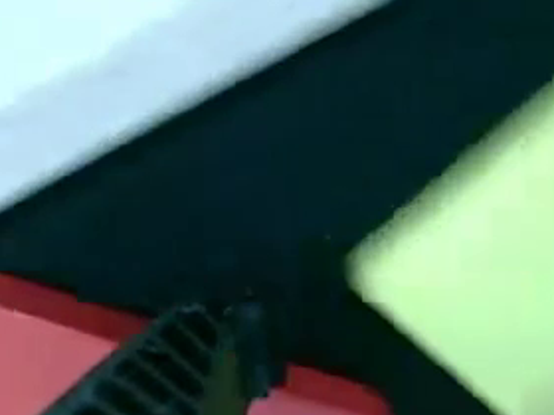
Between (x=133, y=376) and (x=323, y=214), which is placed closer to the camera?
(x=133, y=376)

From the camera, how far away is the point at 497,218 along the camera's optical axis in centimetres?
12.9

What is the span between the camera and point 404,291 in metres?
0.134

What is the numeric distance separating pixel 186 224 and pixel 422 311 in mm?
38

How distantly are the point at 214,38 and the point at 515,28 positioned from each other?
39mm

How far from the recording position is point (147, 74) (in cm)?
11.8

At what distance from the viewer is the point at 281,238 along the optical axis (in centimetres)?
13.0

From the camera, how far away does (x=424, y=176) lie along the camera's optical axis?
0.126m

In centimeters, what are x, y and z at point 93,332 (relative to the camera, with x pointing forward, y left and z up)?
(12.9, 2.5, -1.7)

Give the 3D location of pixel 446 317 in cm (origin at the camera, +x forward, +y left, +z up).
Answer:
(13.6, -2.6, -1.7)

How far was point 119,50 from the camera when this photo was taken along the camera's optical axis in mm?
116

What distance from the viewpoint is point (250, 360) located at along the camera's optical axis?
11.9cm

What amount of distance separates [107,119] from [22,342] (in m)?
0.034

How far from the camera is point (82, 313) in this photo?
13.1 cm

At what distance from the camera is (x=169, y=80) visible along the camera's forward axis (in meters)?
0.118

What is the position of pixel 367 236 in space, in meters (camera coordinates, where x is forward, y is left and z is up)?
(0.130, -0.013, -0.004)

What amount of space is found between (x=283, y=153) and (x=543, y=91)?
1.44 inches

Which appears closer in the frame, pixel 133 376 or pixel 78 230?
pixel 133 376

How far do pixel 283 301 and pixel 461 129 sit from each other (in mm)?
37

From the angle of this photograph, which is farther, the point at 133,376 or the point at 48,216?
the point at 48,216
